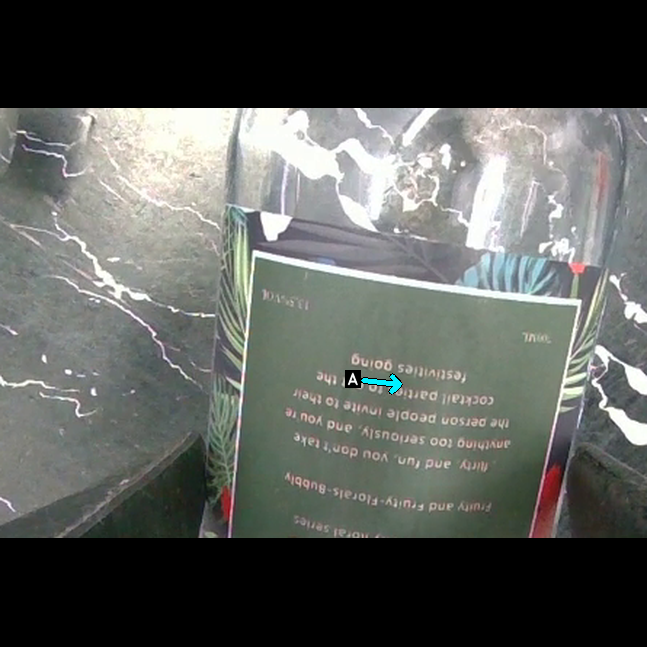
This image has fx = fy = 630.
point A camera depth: 11.4 cm
